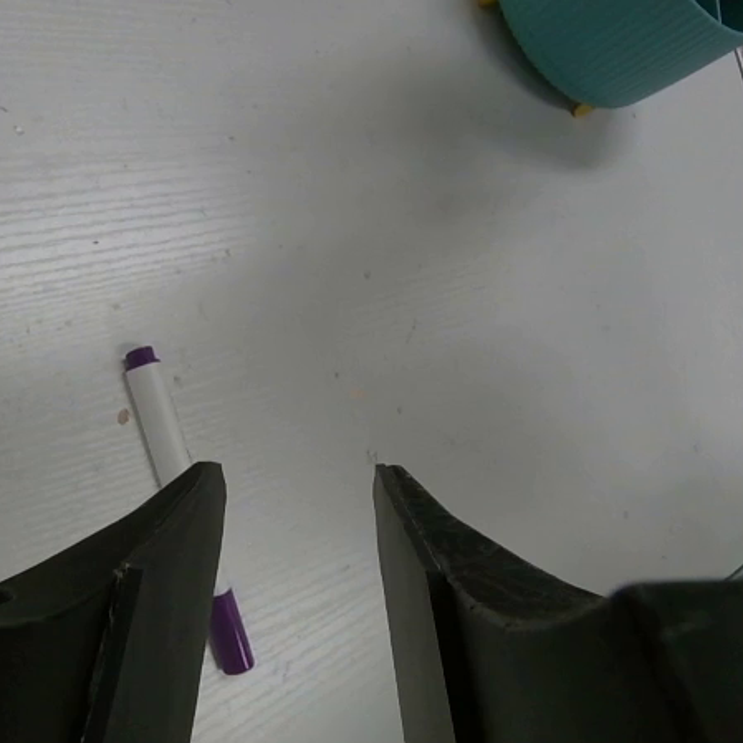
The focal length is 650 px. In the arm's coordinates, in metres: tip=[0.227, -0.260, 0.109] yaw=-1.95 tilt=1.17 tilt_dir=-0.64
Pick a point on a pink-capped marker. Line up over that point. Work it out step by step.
Pink-capped marker: at (154, 409)
Spot straight below the gripper: (166, 502)
Gap right in the image ≈ -0.007 m
Gap up in the image ≈ 0.033 m
Image right, in the arm's axes = (cos(yaw), sin(yaw)) = (cos(-1.95), sin(-1.95)) = (-0.370, -0.929)
Image up, in the arm's axes = (-sin(yaw), cos(yaw)) = (0.929, -0.370)
Move = gap right × image right + gap up × image up = -0.007 × (-0.370, -0.929) + 0.033 × (0.929, -0.370) = (0.033, -0.006) m
New position = tip + move = (0.227, -0.260) + (0.033, -0.006) = (0.260, -0.266) m
Length of the move = √(0.033² + (-0.006)²) = 0.034 m
Lined up to begin with (within 0.02 m)? 0.034 ≥ 0.02, so no
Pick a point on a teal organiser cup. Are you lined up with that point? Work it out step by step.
Teal organiser cup: at (606, 53)
Spot straight below the gripper: (166, 502)
Gap right in the image ≈ 0.205 m
Gap up in the image ≈ 0.233 m
Image right, in the arm's axes = (cos(yaw), sin(yaw)) = (cos(-1.95), sin(-1.95)) = (-0.370, -0.929)
Image up, in the arm's axes = (-sin(yaw), cos(yaw)) = (0.929, -0.370)
Move = gap right × image right + gap up × image up = 0.205 × (-0.370, -0.929) + 0.233 × (0.929, -0.370) = (0.141, -0.277) m
New position = tip + move = (0.227, -0.260) + (0.141, -0.277) = (0.368, -0.537) m
Length of the move = √(0.141² + (-0.277)²) = 0.311 m
Lined up (within 0.02 m)? 0.311 ≥ 0.02, so no
